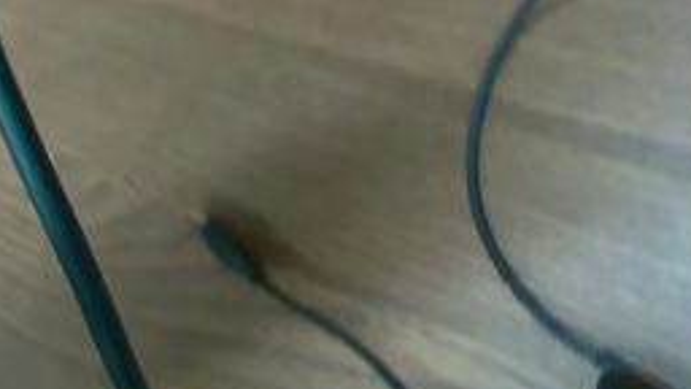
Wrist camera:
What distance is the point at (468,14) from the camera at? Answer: ~34.3 centimetres
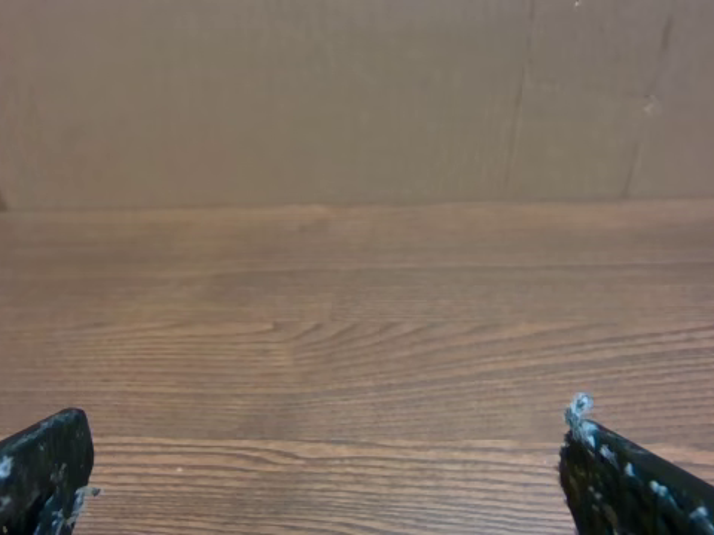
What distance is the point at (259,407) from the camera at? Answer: ~32.1 centimetres
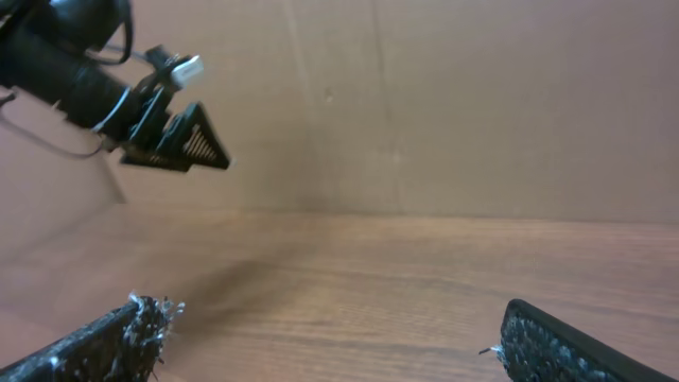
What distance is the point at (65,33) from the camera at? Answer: ~29.6 centimetres
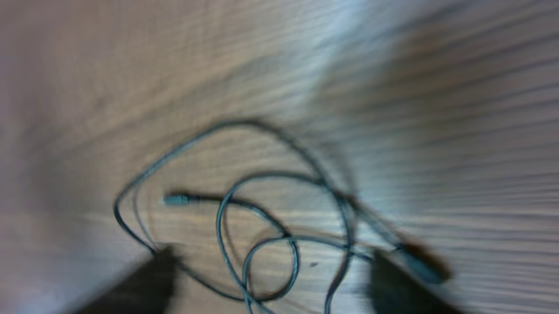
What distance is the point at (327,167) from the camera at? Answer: ~20.1 centimetres
